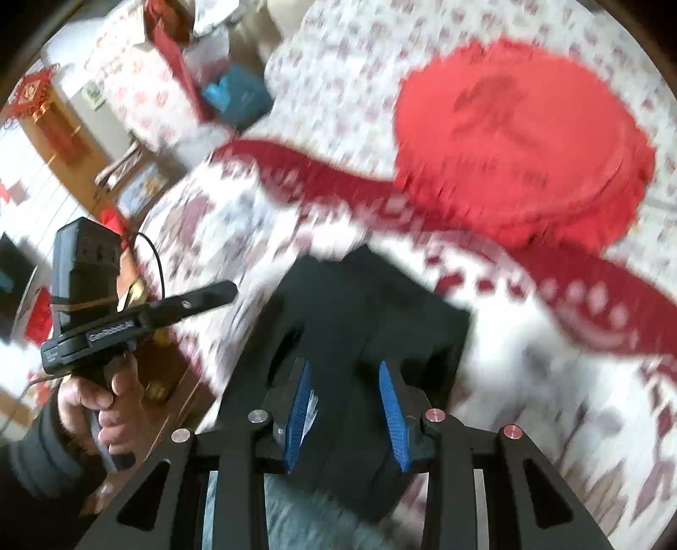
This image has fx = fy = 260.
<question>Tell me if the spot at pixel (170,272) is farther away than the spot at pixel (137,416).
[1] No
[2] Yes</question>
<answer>2</answer>
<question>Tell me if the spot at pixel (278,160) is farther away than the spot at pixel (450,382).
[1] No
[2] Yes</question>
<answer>2</answer>
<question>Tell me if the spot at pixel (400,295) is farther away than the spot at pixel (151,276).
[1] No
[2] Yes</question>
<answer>1</answer>
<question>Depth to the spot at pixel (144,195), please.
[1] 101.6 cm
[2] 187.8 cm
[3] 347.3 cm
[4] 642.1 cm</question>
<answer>1</answer>
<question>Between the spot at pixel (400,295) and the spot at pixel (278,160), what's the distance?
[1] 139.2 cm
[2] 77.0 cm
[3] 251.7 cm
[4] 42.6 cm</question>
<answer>4</answer>
